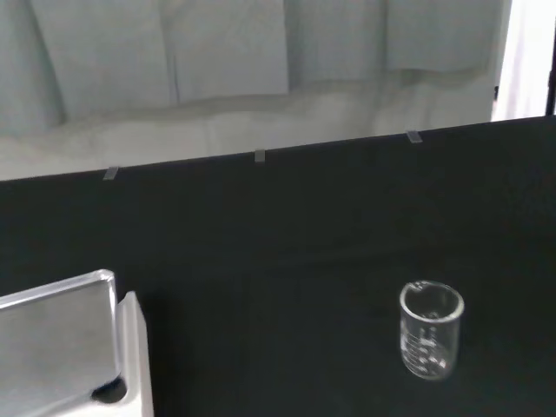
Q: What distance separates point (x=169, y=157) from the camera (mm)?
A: 1232 mm, roughly.
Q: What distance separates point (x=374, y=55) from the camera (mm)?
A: 1102 mm, roughly.
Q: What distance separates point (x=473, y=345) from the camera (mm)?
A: 527 mm, roughly.
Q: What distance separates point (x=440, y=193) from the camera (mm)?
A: 760 mm, roughly.
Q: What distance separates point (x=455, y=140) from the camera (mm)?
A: 881 mm, roughly.
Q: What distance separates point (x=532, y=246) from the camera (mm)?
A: 644 mm, roughly.
